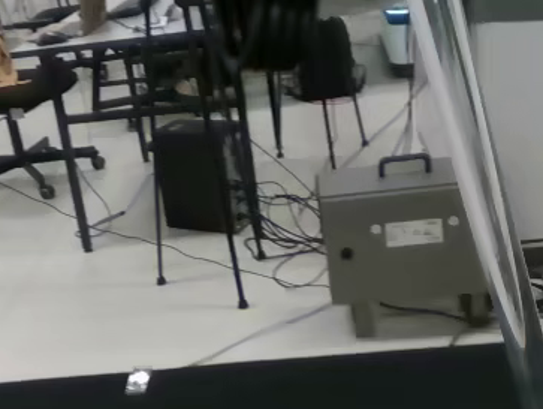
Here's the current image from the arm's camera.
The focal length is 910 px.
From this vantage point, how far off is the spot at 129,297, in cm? About 279.2 centimetres
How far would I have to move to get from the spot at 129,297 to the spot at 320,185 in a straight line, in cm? About 78.8 centimetres
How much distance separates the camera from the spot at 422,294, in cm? About 233.4 centimetres
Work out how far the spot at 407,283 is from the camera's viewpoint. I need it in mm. About 2326 millimetres
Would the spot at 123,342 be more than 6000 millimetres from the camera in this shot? Nope
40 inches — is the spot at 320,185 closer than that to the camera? Nope
